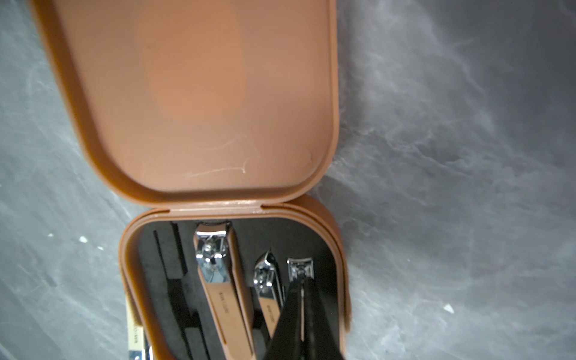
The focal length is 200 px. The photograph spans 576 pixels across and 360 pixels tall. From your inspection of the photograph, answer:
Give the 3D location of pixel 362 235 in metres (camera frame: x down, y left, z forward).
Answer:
(0.027, -0.035, 0.102)

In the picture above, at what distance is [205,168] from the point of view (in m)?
0.088

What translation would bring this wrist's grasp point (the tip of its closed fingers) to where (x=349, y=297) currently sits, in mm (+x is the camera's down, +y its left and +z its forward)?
(5, -27, 5)

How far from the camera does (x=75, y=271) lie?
0.128 m

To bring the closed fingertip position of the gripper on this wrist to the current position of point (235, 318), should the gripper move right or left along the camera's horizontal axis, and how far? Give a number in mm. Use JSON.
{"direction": "left", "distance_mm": 30}

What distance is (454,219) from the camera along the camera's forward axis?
9.6 centimetres

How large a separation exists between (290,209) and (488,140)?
0.293ft

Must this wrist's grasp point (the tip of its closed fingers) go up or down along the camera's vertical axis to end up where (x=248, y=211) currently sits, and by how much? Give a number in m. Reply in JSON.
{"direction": "up", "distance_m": 0.037}

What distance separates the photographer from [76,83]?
0.251 ft

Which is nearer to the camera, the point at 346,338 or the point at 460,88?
the point at 460,88

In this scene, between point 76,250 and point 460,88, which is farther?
point 76,250

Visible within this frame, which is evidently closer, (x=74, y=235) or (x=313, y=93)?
(x=313, y=93)

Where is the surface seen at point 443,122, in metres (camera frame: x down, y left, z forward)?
(-0.022, -0.065, 0.087)

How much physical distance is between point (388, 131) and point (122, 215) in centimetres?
14.6

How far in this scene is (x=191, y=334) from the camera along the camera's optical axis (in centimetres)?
11.0

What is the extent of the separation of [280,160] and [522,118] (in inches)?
4.01

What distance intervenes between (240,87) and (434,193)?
0.096 m

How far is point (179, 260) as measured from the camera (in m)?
0.098

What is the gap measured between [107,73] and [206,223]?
6.8cm

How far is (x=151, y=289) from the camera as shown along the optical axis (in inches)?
4.10

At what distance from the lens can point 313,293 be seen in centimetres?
8.5

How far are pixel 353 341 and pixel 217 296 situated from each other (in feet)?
0.275

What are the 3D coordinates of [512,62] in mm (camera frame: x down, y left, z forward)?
(-42, -87, 79)

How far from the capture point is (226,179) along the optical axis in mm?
89

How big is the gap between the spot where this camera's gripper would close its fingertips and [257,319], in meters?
0.029
